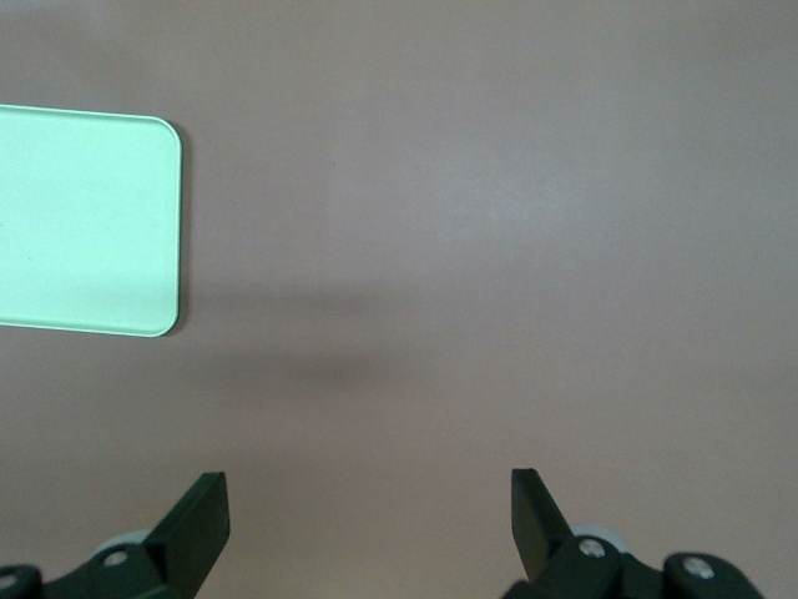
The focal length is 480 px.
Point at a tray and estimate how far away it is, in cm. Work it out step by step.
Position in the image: (90, 180)
Endpoints: (87, 331), (90, 113)
Size in pixels = √((90 - 87)² + (331 - 113)²) = 218 px
True size ≈ 26.9 cm
Depth = focal length × true size / size in pixels = 480 × 26.9 / 218 = 59.2 cm
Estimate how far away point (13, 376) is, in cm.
62.5
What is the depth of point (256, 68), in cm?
56.2
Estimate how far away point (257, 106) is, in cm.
56.8
